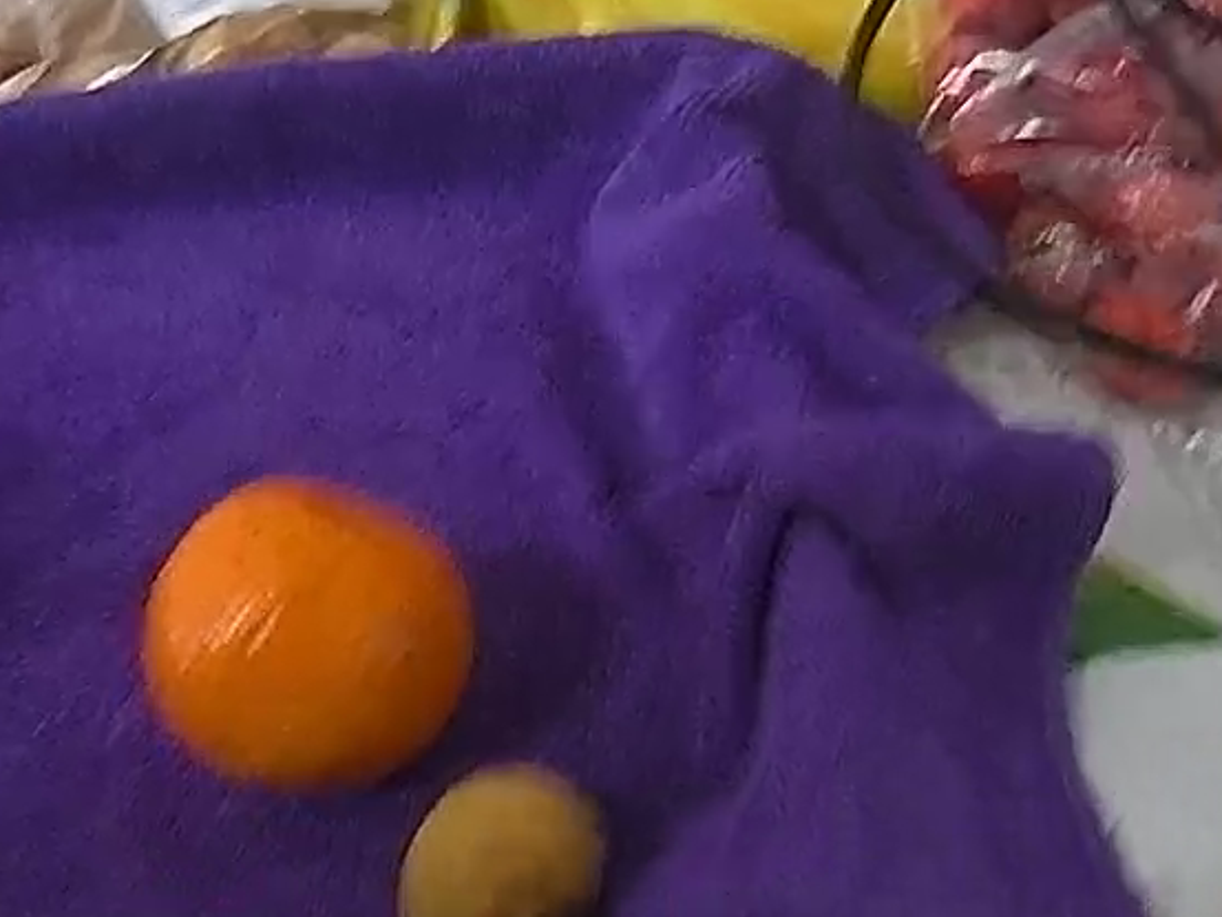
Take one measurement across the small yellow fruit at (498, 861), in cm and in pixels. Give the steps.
True size ≈ 2.5 cm
Edges: (403, 861), (602, 861)
Size in pixels = 602 − 403 = 199 px
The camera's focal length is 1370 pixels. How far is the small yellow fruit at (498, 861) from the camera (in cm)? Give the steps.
Distance from the camera = focal length × true size / size in pixels = 1370 × 2.5 / 199 = 17.2 cm
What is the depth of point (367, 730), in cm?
17.7
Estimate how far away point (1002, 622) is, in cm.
17.7
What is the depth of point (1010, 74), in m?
0.237
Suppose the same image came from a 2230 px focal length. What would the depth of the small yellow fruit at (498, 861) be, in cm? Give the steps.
Distance from the camera = focal length × true size / size in pixels = 2230 × 2.5 / 199 = 28.0 cm
